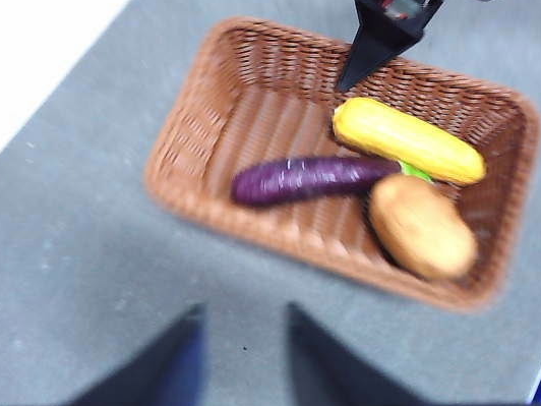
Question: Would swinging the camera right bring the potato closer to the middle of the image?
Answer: yes

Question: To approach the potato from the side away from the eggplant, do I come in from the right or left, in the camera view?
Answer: right

